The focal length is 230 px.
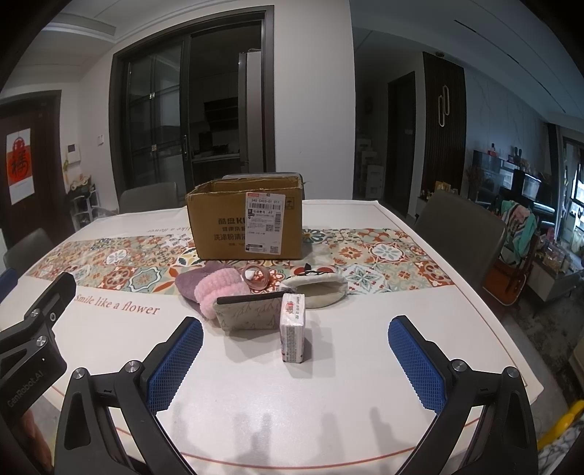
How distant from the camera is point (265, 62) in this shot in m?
1.197

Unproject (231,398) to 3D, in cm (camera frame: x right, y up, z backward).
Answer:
(-7.1, -16.4, -20.6)

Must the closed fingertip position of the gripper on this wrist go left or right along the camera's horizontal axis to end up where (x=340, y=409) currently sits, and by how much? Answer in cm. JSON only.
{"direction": "right", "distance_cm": 4.8}

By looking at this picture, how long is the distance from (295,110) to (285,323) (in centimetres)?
158.8

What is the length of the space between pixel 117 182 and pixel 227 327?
7.180 ft

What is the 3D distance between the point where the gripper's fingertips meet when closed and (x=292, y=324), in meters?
0.099

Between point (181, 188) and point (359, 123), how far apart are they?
3.406 metres

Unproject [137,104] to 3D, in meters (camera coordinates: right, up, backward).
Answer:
(-1.435, 1.340, -1.338)

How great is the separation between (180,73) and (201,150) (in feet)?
7.823

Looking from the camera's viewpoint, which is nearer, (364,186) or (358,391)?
(358,391)

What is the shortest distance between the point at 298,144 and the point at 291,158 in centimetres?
12.0

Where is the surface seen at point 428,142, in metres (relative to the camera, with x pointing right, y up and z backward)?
(1.572, 1.292, -2.092)

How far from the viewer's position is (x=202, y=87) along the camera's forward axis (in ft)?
9.174

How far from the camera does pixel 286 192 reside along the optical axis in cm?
40.2

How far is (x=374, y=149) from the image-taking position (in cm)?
353.4

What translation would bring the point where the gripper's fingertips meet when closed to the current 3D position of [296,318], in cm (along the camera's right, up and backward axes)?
(0.0, -3.3, -9.9)

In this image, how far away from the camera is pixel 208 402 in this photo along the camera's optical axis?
0.198 meters

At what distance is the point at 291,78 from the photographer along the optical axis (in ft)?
4.144

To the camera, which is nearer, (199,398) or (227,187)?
(199,398)

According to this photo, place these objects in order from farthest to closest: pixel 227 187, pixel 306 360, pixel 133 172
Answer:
pixel 133 172
pixel 227 187
pixel 306 360

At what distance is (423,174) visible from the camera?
7.490ft

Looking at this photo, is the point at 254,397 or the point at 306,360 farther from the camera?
the point at 306,360

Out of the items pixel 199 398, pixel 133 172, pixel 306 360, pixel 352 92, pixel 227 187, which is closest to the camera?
pixel 199 398

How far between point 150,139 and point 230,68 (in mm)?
2148

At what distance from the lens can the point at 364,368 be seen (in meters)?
0.240

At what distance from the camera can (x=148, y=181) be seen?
1.704m

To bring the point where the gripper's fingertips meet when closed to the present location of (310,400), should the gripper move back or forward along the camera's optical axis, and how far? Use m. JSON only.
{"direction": "forward", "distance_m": 0.078}
